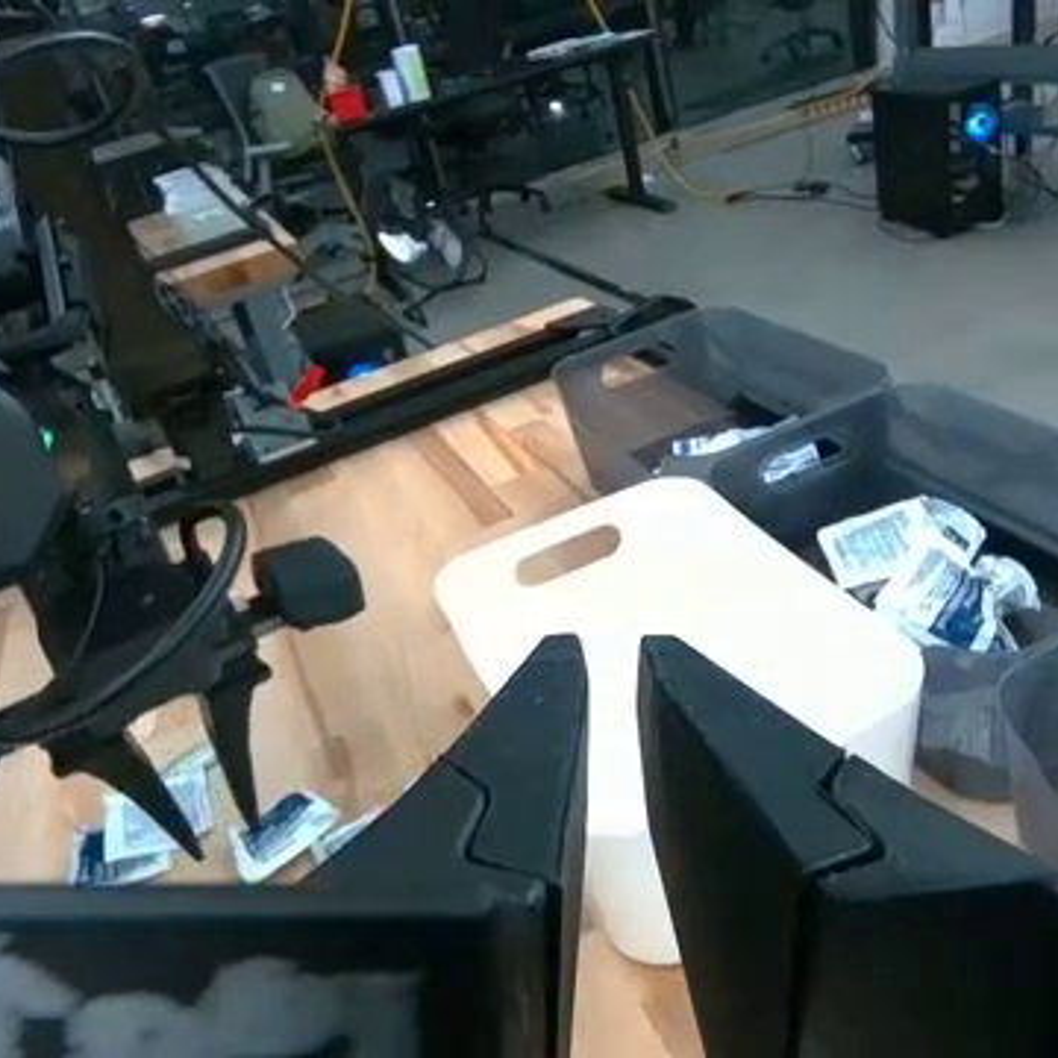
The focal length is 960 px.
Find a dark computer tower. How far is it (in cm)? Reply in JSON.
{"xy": [938, 116], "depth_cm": 298.8}
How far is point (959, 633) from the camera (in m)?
0.375
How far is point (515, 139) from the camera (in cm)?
430.2
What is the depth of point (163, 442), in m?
0.920
